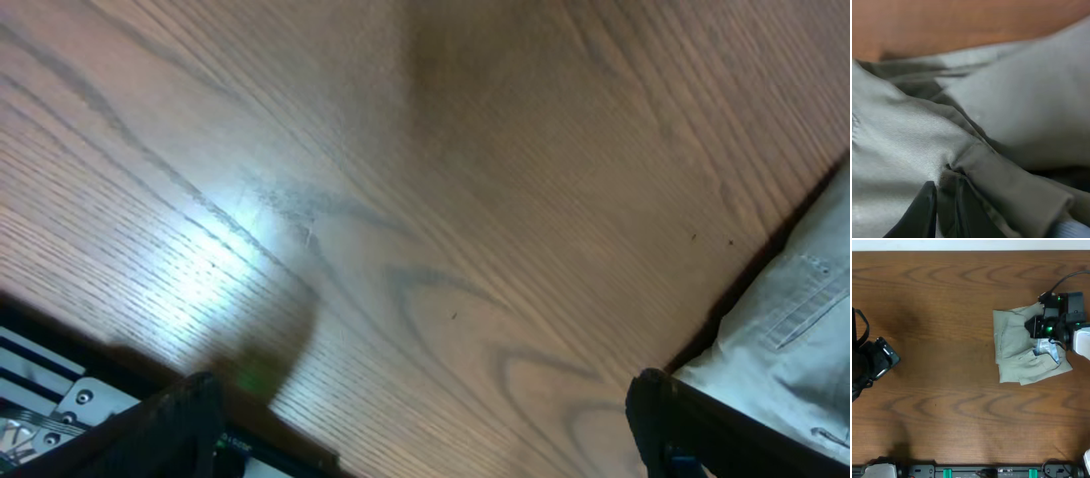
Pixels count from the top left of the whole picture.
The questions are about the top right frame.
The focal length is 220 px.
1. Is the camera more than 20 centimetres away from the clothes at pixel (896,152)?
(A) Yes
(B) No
B
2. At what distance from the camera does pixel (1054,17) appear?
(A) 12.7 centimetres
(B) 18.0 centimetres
A
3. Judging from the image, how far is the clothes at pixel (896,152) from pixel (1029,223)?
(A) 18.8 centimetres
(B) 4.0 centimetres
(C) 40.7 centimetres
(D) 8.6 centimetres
D
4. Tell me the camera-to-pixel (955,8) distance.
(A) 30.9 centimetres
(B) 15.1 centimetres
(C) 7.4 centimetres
B
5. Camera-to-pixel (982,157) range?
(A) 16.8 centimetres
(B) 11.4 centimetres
B
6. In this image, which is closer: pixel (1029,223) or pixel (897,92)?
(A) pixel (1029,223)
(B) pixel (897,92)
A
